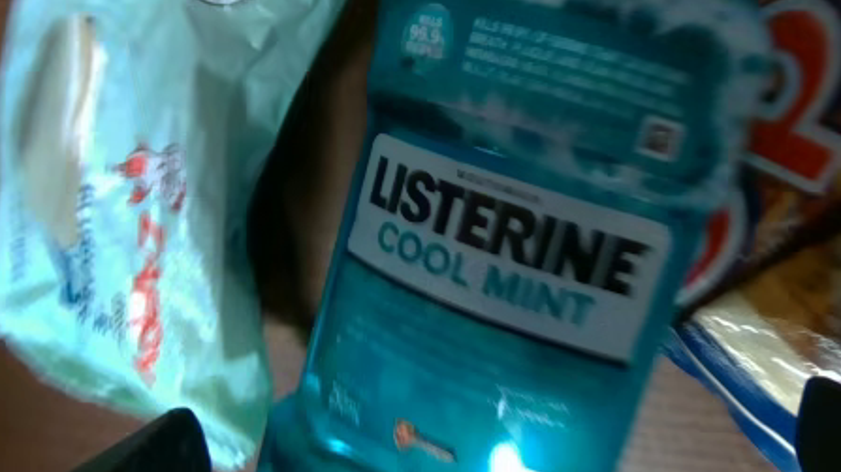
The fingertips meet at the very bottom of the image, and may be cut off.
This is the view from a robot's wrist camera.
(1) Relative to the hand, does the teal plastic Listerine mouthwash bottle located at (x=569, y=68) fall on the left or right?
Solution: The answer is right.
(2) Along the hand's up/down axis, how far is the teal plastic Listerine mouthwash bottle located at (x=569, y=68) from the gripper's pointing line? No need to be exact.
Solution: Approximately 5 centimetres up.
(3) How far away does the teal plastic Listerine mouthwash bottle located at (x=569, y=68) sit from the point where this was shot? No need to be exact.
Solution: Roughly 9 centimetres.
